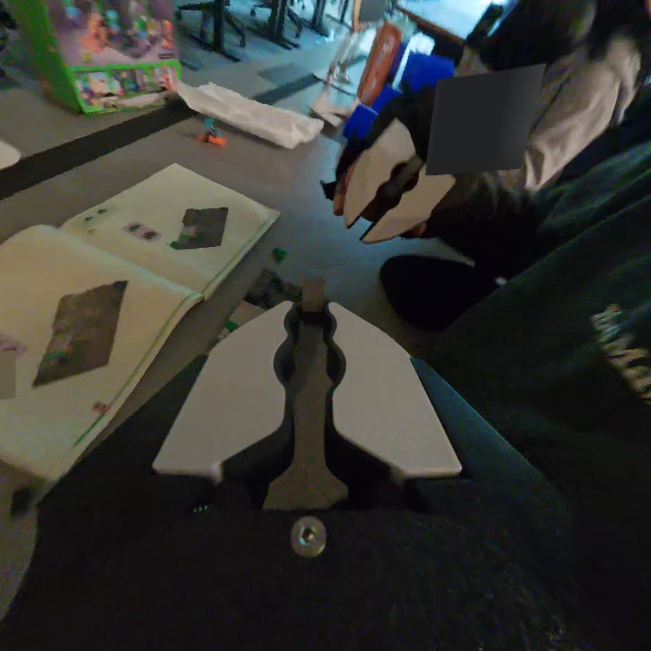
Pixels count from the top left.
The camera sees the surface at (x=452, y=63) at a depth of 125.3 centimeters.
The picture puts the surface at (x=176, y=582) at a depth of 4.3 centimeters.
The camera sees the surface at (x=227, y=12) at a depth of 297.4 centimeters.
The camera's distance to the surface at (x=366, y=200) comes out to 20.6 centimeters.
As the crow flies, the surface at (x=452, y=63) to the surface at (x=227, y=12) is 305.3 centimeters.
